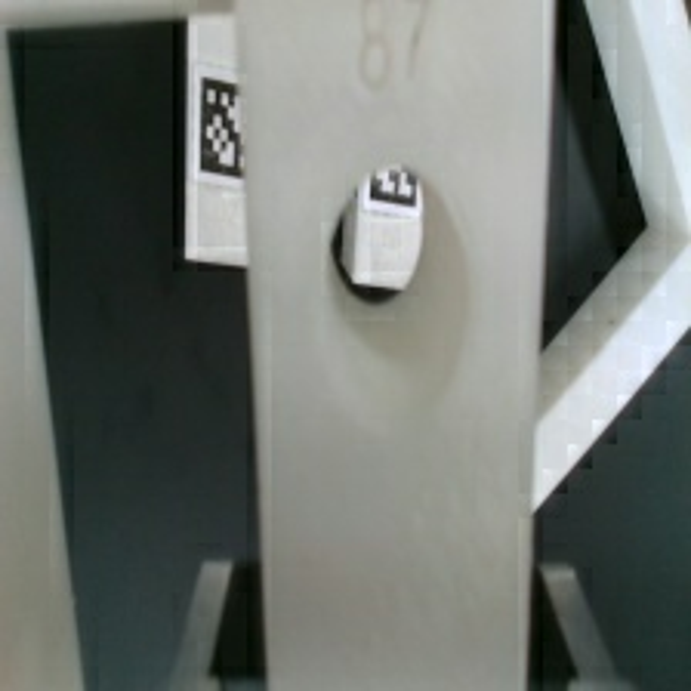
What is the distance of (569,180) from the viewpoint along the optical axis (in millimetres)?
238

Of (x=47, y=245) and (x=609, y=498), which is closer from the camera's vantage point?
(x=47, y=245)

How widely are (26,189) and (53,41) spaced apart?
1.50 inches

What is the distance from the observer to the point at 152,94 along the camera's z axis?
0.212 metres

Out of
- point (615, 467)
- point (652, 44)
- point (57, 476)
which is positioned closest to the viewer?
point (652, 44)

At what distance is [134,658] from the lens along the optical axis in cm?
24.7

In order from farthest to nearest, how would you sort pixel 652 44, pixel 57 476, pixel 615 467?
1. pixel 615 467
2. pixel 57 476
3. pixel 652 44

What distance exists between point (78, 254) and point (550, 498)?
24.0 centimetres

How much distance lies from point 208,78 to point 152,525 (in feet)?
0.415

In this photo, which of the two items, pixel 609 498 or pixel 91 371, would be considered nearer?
pixel 91 371

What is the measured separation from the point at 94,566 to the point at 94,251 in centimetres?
8.7

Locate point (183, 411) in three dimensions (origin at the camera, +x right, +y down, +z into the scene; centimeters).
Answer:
(-8.0, 1.9, 23.3)

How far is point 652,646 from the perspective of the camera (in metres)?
0.278

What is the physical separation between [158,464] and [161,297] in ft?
0.151

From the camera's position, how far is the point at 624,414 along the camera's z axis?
0.257 m

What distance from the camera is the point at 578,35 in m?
0.229

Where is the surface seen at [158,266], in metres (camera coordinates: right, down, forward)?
(-0.087, -0.019, 0.222)

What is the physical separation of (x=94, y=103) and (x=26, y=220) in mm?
42

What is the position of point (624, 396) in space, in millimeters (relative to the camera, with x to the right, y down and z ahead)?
(124, 14, 222)

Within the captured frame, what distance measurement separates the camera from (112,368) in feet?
0.741

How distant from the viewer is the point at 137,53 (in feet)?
0.686

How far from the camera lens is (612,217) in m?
0.242

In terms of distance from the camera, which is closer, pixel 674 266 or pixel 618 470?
pixel 674 266
